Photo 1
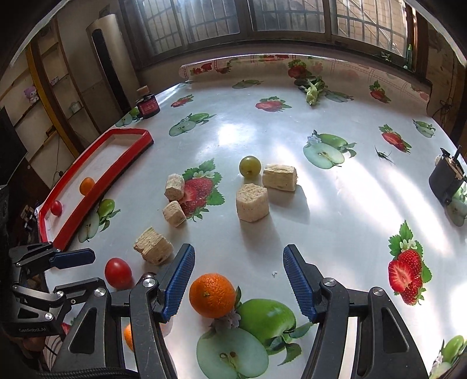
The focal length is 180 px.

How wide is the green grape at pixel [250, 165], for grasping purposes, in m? 0.026
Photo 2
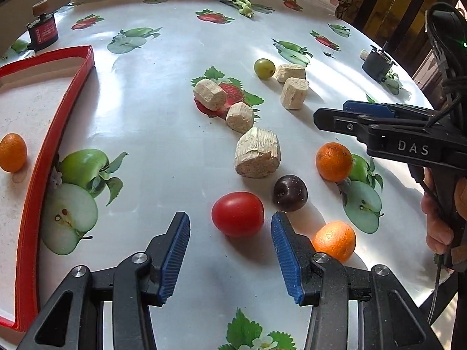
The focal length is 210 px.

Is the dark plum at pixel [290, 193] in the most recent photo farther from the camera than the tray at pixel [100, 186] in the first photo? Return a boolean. False
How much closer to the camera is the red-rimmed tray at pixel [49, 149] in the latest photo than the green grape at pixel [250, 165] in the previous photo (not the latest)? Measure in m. 0.073
